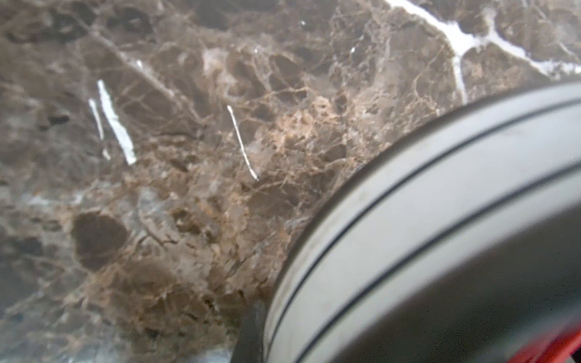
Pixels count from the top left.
distance camera to point (369, 94) = 0.115 meters
point (83, 302)–point (28, 286) distance = 0.016 meters
point (230, 12) to point (298, 2) straight line = 0.028 meters
point (298, 2) depth estimate = 0.100 meters
point (443, 88) z-depth = 0.132 meters
range to point (28, 286) = 0.072 meters
